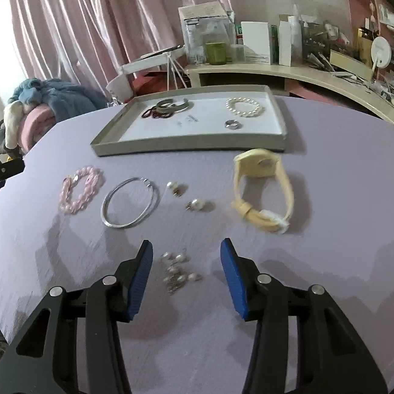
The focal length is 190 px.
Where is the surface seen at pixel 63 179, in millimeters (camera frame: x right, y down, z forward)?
(-218, -28, 250)

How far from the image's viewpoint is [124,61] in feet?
2.71

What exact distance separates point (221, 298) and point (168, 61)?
0.71 metres

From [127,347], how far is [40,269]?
158mm

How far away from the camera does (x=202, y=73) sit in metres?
0.59

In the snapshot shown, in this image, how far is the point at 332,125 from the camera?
245 millimetres

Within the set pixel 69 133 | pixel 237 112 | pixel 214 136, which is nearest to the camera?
pixel 214 136

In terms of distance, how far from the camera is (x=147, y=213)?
0.635 feet

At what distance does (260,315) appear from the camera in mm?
65

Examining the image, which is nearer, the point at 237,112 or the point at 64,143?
the point at 237,112

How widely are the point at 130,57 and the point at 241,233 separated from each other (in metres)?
1.13

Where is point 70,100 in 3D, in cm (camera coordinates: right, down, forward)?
(-72.9, -56.7, 79.5)

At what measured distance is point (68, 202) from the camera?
0.757 ft

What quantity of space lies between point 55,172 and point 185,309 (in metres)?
0.35

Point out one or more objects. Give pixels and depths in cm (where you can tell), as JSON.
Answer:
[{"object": "grey tray", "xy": [187, 145], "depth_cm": 23.7}, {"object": "yellow watch", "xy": [262, 193], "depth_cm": 18.5}, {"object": "pearl bracelet", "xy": [244, 107]}, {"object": "silver bangle", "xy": [129, 206]}, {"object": "ring", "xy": [232, 124]}, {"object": "metal cuff", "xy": [169, 107], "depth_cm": 32.8}]

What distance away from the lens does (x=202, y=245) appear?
0.531 ft

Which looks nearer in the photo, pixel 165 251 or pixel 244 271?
pixel 244 271

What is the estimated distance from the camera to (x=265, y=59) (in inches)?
21.54
